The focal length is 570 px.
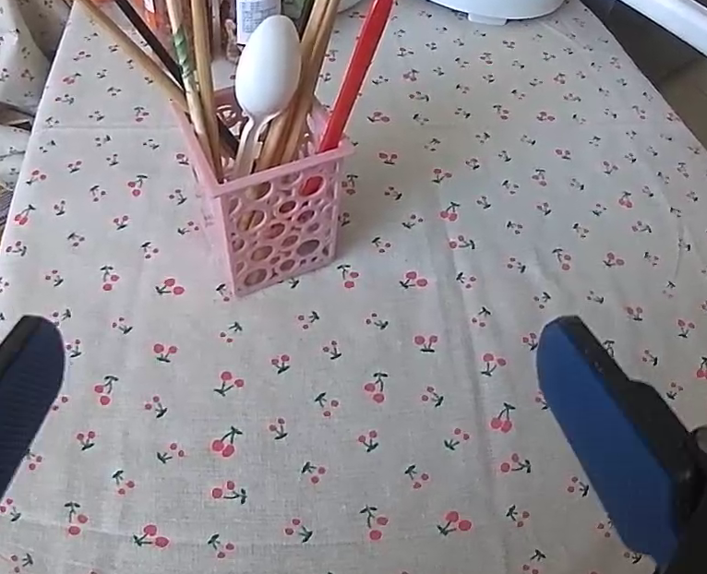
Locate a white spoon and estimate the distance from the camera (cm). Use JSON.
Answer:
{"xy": [265, 70], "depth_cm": 23.3}

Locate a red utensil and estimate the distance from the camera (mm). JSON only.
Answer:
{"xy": [358, 67], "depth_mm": 235}

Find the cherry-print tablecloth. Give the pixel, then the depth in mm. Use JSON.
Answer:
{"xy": [367, 459], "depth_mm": 277}

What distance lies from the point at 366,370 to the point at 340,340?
0.075ft

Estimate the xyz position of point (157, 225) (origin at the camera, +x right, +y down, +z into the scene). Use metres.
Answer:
(-0.123, -0.036, 0.341)

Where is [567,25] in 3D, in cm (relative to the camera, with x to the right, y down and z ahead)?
(22.9, -25.8, 51.4)

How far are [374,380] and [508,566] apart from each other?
0.123 m

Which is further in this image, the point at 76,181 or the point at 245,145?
the point at 76,181

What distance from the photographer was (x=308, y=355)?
0.306m

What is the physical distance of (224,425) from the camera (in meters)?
0.278

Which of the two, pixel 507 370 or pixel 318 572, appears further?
pixel 507 370

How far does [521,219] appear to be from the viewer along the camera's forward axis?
1.218ft

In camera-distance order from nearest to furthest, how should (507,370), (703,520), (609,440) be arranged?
1. (703,520)
2. (609,440)
3. (507,370)

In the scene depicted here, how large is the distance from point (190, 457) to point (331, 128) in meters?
0.175

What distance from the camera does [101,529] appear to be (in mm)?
238

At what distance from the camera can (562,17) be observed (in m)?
0.522

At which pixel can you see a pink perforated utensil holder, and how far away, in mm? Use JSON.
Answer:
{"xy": [283, 216], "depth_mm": 281}

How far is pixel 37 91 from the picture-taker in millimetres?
533

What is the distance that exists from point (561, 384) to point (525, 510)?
0.191 m

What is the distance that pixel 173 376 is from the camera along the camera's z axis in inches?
11.37

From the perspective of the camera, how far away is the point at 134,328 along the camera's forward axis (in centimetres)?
30.1
